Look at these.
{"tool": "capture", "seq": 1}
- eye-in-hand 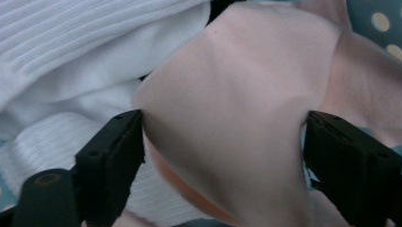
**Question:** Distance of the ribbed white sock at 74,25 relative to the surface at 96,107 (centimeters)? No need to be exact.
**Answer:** 4 centimetres

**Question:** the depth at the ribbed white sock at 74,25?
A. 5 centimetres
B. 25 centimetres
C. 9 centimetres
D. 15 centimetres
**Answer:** C

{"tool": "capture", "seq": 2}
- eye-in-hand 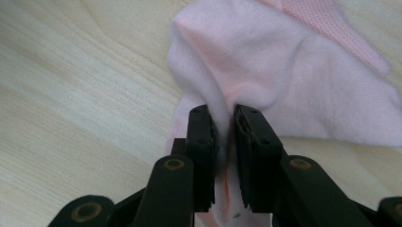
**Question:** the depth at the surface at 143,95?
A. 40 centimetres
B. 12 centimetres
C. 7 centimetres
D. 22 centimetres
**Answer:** B

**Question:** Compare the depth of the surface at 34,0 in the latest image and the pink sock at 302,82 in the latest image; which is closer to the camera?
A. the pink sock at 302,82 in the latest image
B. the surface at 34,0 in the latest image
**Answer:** A

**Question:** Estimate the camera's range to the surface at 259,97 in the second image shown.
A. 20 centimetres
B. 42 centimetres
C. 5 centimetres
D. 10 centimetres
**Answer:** D

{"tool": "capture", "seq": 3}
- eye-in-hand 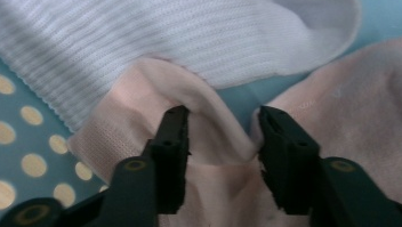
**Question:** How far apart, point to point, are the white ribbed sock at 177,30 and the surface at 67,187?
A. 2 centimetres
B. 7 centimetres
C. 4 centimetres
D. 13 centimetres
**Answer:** B

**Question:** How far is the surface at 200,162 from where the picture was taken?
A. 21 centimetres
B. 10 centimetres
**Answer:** B

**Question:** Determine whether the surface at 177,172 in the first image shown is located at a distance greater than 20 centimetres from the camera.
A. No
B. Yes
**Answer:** A

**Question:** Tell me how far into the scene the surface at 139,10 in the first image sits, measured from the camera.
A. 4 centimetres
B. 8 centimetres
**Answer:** B

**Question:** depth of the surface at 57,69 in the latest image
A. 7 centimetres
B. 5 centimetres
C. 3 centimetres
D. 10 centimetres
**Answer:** D

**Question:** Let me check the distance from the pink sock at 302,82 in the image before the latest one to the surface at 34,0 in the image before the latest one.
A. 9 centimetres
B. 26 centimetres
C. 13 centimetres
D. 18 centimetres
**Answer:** C

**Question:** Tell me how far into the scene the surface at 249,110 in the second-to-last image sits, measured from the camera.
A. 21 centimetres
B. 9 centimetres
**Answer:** B

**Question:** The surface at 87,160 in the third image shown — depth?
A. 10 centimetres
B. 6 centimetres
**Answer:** A

